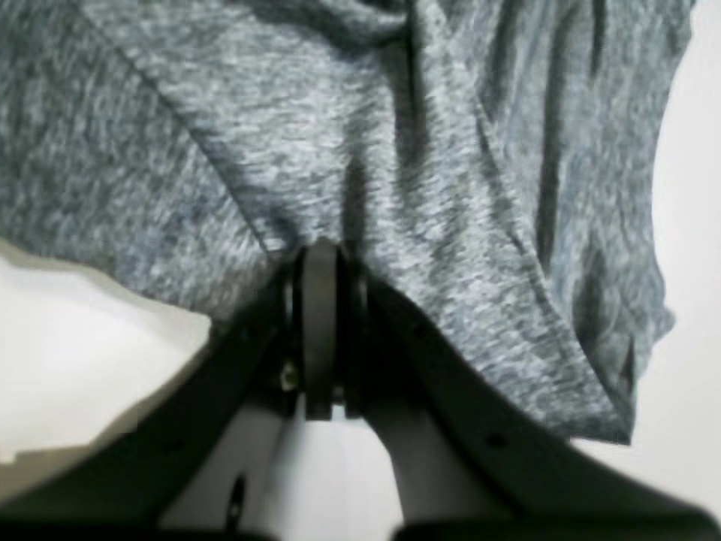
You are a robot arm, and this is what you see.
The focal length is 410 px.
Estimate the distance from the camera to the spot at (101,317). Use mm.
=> 87 mm
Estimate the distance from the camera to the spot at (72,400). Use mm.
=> 86 mm
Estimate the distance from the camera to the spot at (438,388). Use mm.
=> 65 mm
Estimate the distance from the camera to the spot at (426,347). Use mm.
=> 74 mm
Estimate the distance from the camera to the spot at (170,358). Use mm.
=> 91 mm
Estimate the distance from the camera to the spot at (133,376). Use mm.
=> 89 mm
